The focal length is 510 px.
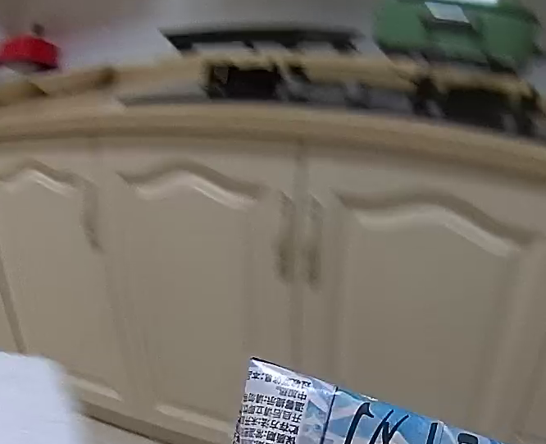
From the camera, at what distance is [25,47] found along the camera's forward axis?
57.88 inches

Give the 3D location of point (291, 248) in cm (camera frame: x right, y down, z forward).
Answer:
(2.9, 4.2, 82.7)

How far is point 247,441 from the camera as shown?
10.4 centimetres

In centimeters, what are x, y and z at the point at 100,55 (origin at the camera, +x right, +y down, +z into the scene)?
(-56.2, -54.8, 154.1)

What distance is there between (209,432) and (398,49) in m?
0.846

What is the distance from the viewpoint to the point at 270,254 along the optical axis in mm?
847

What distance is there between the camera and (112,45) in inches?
59.54

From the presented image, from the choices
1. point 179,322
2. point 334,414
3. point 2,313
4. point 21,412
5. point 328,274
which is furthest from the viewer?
point 2,313

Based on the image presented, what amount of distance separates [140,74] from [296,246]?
0.940m

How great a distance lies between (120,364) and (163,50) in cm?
86.9

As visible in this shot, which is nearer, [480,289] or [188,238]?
[480,289]

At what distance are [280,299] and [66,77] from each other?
3.319 feet

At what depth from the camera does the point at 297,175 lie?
2.557 feet

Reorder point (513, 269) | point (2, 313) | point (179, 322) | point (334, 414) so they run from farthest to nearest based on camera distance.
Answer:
1. point (2, 313)
2. point (179, 322)
3. point (513, 269)
4. point (334, 414)

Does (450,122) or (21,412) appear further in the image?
(450,122)

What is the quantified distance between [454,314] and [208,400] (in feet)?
1.810

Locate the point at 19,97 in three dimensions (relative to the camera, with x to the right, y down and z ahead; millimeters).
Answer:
(-801, -434, 1467)

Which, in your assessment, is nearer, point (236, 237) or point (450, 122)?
point (450, 122)

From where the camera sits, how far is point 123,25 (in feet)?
4.849

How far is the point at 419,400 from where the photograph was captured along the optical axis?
2.709ft

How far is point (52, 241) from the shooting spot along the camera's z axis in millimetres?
1053

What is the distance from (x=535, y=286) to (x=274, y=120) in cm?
44.8

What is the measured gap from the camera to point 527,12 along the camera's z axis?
0.704 m
